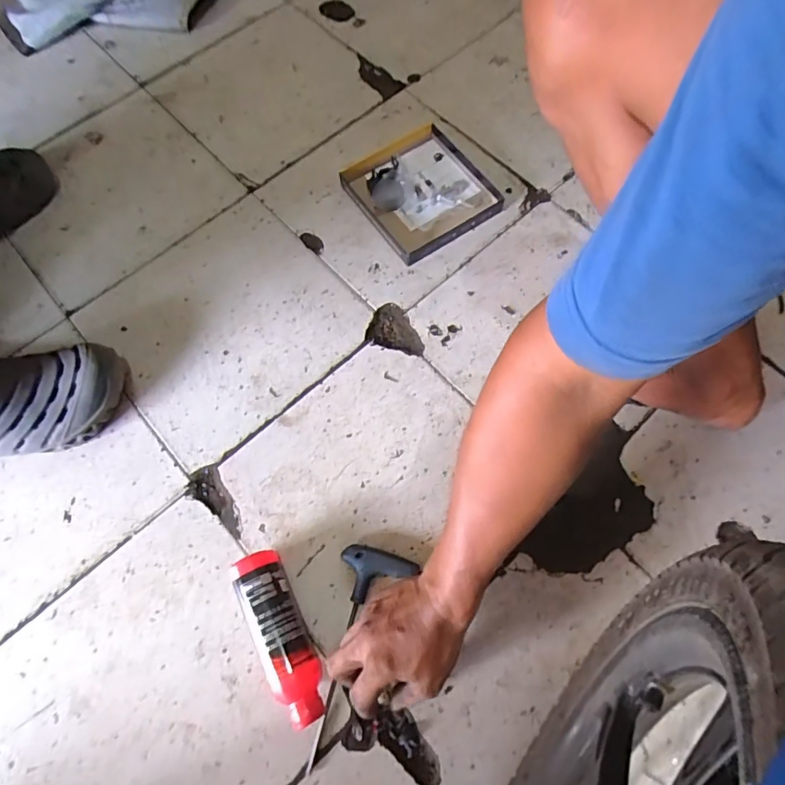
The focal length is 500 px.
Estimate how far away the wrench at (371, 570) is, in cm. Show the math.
Edge pixels: (406, 558), (304, 772)
Physical size parallel to the image plane ≈ 23.5 cm
Size in the image = √((406 - 304)² + (772 - 558)²) = 237 px
Distance = focal length · physical size / size in the image = 500 · 23.5 / 237 = 49.6 cm
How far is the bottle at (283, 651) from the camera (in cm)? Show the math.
Edge pixels: (251, 553), (313, 722)
Physical size parallel to the image plane ≈ 17.7 cm
Size in the image = √((313 - 251)² + (722 - 553)²) = 180 px
Distance = focal length · physical size / size in the image = 500 · 17.7 / 180 = 49.2 cm
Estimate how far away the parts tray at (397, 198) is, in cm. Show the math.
Edge pixels: (370, 221), (470, 161)
Physical size parallel to the image plane ≈ 16.3 cm
Size in the image = √((470 - 370)² + (221 - 161)²) = 117 px
Distance = focal length · physical size / size in the image = 500 · 16.3 / 117 = 69.7 cm
